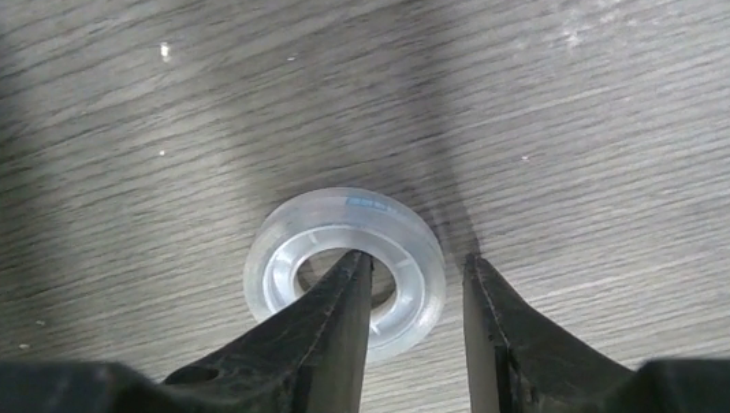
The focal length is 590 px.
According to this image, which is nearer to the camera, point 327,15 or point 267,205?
point 327,15

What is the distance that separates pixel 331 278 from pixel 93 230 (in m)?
0.07

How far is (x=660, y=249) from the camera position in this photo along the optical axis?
0.469ft

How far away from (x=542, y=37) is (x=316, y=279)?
0.270 feet

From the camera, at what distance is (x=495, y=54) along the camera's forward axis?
0.399 ft

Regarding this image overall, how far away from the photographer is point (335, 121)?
0.13 metres

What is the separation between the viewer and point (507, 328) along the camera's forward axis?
93 millimetres

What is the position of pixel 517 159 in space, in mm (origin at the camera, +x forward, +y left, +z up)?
(134, -35, 11)

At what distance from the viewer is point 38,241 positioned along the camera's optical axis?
158 mm

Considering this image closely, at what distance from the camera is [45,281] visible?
0.17 metres

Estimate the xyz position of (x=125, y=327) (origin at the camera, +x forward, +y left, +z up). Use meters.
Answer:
(0.171, 0.066, -0.034)

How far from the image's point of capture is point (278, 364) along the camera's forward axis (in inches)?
3.19

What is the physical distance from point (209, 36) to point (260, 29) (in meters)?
0.01

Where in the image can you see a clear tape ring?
[308, 229]

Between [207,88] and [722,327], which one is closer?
[207,88]

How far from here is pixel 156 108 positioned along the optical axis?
136 mm

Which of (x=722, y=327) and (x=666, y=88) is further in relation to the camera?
(x=722, y=327)

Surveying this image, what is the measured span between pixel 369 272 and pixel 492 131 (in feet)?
0.15
